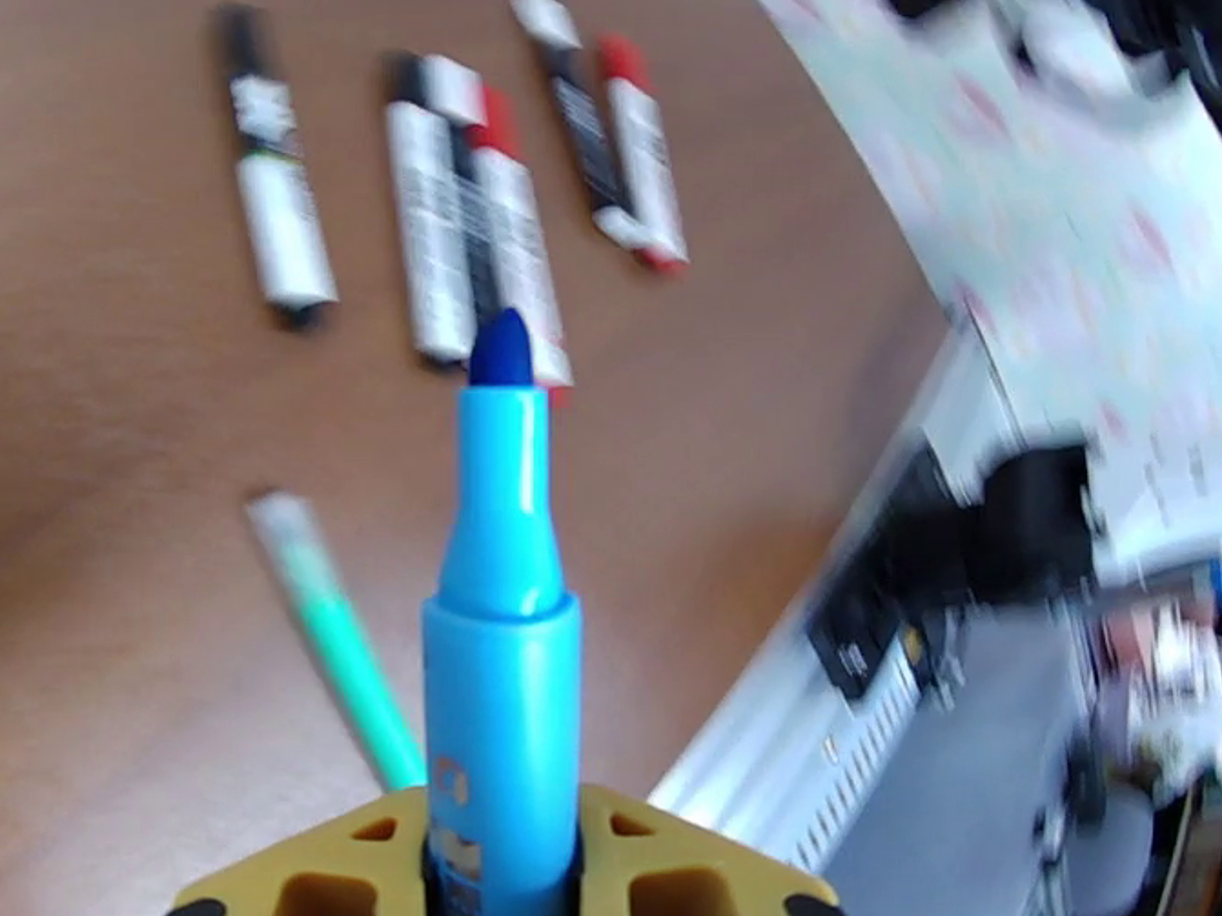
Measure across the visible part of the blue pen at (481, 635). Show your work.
Physical span: about 1.4 cm
Opposite edges: (423, 635), (580, 635)
Span in pixels = 580 - 423 = 157 px
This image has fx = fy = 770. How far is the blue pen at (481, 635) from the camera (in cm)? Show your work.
Distance = focal length * physical span / span in pixels = 770 * 1.4 / 157 = 6.9 cm
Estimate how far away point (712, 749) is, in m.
0.319
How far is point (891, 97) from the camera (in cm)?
56.1
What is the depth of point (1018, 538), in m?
0.313
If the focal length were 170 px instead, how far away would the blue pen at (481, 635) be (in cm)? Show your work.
Distance = focal length * physical span / span in pixels = 170 * 1.4 / 157 = 1.5 cm
